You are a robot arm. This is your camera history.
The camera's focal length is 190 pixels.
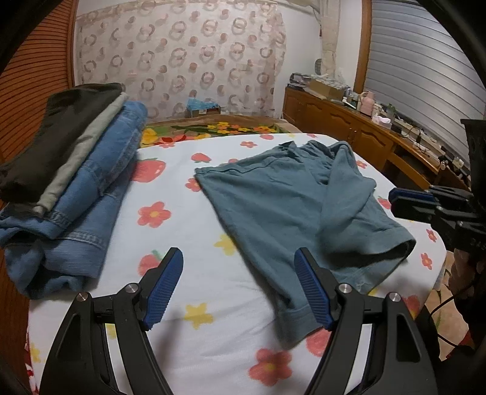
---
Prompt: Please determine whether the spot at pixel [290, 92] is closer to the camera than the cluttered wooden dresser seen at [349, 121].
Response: no

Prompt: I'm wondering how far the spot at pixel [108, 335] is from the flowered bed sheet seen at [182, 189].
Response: 8 in

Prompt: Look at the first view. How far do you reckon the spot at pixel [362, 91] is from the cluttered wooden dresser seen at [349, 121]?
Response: 25 in

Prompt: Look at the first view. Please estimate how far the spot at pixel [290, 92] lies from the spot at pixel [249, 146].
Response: 79 in

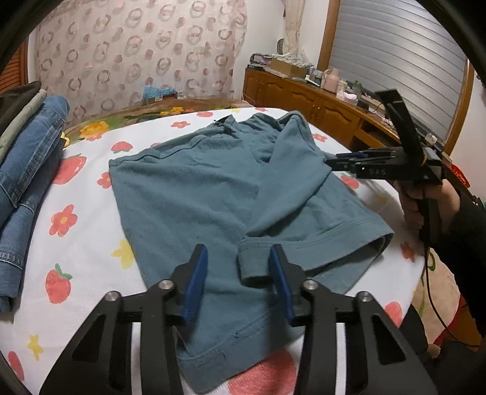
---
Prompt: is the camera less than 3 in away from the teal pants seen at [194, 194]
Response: no

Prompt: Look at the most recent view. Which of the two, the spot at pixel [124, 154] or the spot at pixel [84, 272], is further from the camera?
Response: the spot at pixel [124, 154]

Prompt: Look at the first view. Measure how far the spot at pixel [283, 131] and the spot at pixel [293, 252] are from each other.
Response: 49 in

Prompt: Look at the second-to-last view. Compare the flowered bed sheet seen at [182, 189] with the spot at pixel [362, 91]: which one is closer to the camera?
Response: the flowered bed sheet seen at [182, 189]

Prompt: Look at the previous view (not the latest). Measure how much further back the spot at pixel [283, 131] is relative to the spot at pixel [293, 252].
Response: 42 in

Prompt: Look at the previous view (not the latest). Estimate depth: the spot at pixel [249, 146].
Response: 15 in

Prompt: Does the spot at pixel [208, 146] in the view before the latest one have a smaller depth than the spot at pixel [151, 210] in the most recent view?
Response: no

